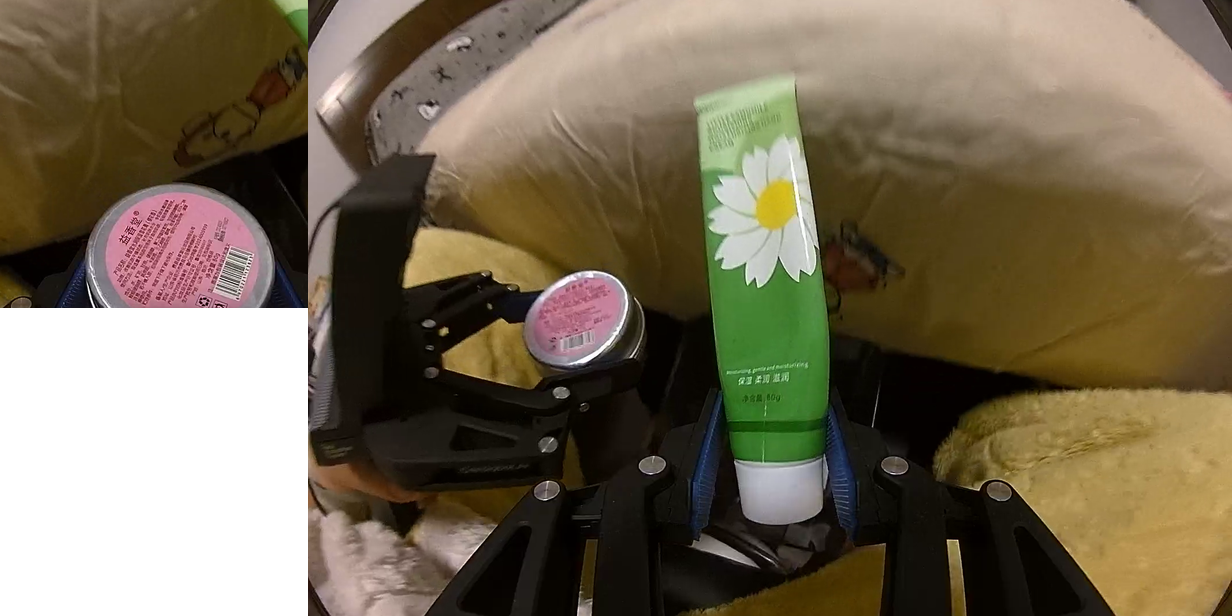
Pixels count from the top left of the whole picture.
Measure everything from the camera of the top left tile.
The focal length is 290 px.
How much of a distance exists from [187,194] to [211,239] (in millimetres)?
21

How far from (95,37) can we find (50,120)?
46mm

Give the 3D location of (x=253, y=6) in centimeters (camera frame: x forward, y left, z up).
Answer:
(12.9, -4.9, 7.6)

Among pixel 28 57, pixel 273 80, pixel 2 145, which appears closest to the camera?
pixel 28 57

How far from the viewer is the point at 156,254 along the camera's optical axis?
9.1 cm

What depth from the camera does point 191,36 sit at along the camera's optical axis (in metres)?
0.131

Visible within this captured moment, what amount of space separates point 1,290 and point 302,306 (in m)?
0.292

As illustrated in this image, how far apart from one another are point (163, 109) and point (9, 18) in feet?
0.322

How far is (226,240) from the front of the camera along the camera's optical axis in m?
0.095

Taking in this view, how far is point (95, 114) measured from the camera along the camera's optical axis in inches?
5.67

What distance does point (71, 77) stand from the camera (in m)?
0.123

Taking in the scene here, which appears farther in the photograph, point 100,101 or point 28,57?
point 100,101

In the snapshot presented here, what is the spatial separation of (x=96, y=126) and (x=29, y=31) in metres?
0.064

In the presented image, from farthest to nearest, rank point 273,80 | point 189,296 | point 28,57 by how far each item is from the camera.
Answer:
1. point 273,80
2. point 28,57
3. point 189,296

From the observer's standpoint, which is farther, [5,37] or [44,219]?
[44,219]

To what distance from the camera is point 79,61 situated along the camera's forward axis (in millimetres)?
119

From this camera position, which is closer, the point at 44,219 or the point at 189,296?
the point at 189,296

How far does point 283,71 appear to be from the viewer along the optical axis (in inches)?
7.06

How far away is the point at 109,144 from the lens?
0.167 metres

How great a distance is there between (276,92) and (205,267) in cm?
15.6

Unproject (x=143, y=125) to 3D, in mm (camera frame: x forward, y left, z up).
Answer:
(168, 6, 17)

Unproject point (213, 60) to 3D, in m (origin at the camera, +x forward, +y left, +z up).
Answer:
(0.149, -0.032, 0.051)

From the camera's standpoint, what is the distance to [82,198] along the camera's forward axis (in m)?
0.202
